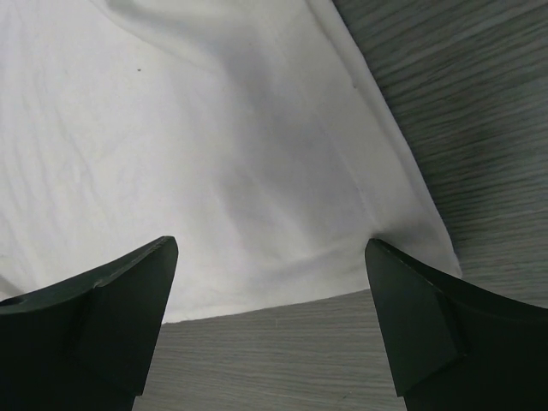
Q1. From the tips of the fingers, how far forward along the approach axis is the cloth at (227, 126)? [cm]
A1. 5.1

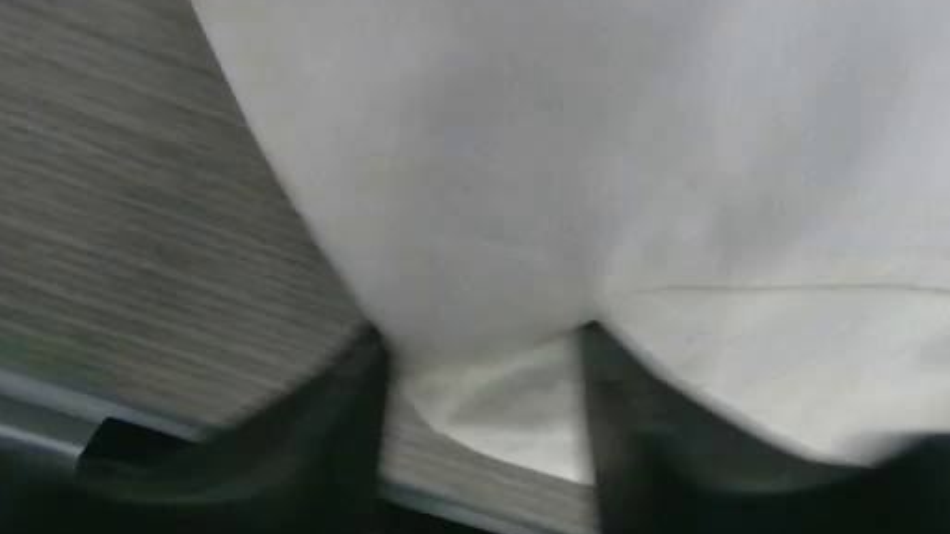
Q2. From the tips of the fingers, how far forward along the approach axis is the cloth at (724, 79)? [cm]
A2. 1.9

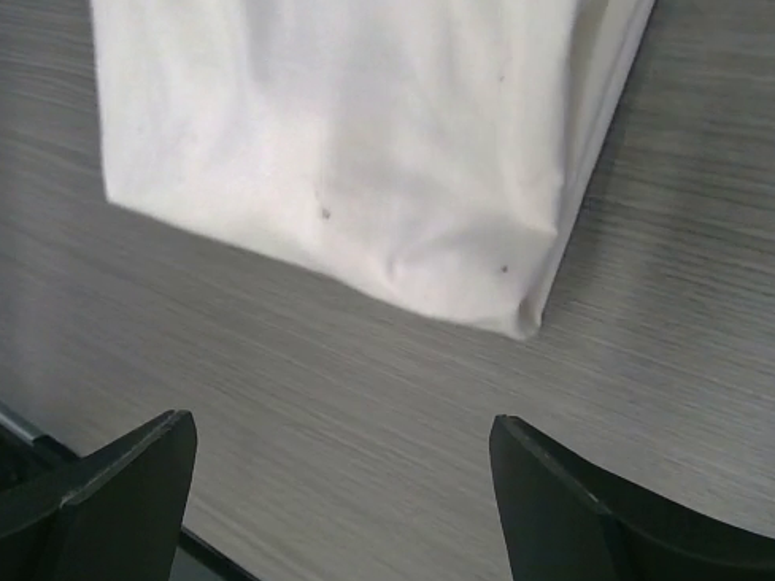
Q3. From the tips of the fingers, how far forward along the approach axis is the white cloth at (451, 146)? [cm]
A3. 12.6

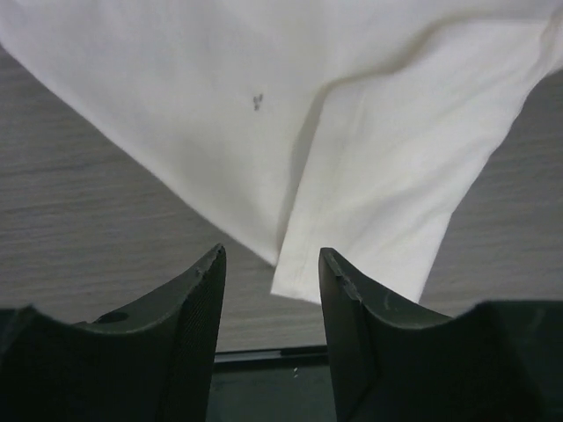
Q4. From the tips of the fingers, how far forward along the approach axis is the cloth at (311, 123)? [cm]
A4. 10.2

